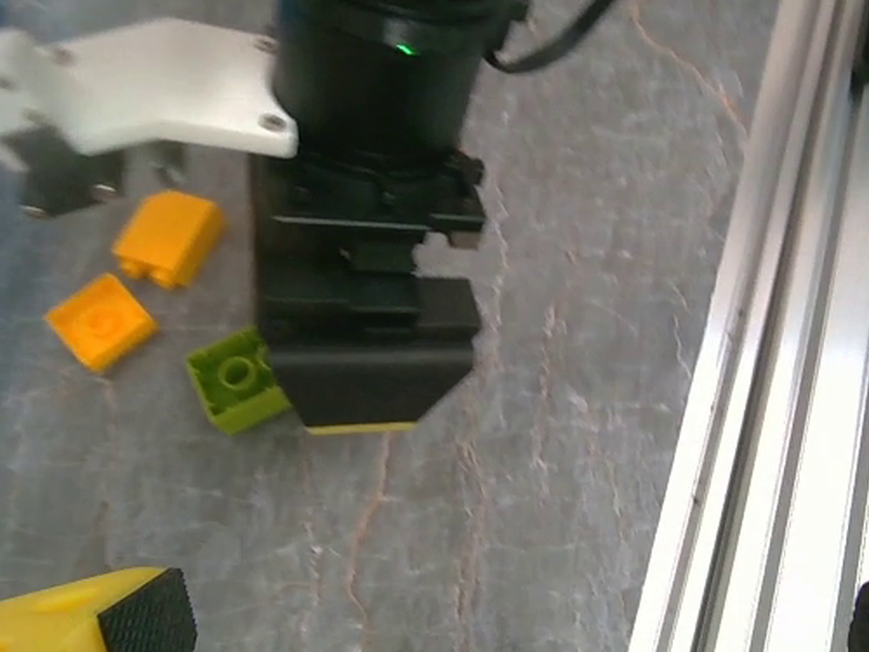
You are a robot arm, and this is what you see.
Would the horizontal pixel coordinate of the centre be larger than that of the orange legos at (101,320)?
yes
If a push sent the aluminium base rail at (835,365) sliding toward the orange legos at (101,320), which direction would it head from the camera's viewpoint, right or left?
left
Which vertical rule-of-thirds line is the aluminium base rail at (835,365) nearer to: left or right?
right
